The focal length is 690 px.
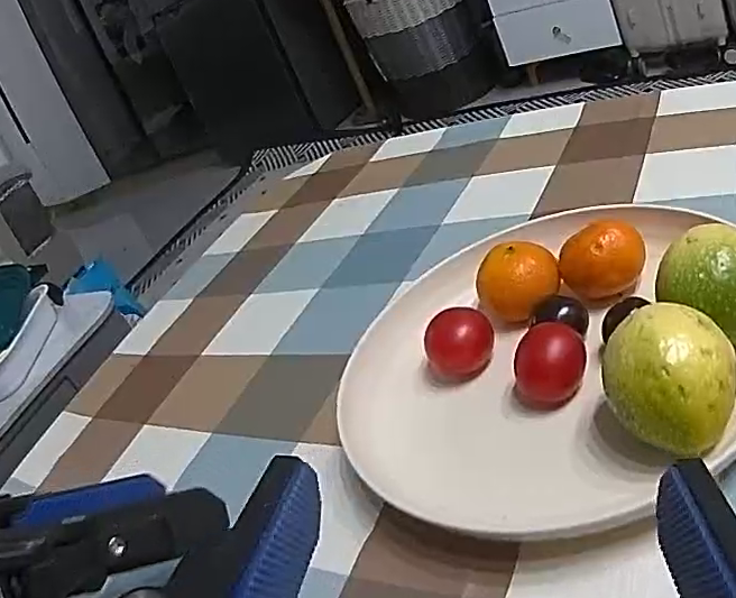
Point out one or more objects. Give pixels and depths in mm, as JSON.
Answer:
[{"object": "cream plate", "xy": [490, 480], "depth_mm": 252}]

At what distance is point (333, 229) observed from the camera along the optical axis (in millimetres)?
536

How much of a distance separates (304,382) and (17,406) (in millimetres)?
595

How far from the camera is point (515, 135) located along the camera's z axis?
535 millimetres

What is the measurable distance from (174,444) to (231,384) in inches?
2.05

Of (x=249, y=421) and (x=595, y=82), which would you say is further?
(x=595, y=82)

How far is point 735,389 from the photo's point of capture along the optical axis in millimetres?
203

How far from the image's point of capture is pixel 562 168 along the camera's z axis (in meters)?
0.45

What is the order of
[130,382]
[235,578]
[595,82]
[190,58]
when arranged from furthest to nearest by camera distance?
[190,58], [595,82], [130,382], [235,578]

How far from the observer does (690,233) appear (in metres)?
0.24

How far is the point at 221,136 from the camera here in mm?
2777

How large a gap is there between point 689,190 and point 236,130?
100.25 inches

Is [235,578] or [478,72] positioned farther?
[478,72]

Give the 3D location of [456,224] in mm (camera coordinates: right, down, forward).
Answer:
(58, -49, 451)

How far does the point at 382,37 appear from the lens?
88.12 inches

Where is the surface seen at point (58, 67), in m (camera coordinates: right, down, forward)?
(-1.591, -1.133, 3.079)

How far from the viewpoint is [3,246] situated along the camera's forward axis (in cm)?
139.9

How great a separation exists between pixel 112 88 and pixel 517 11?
1988mm
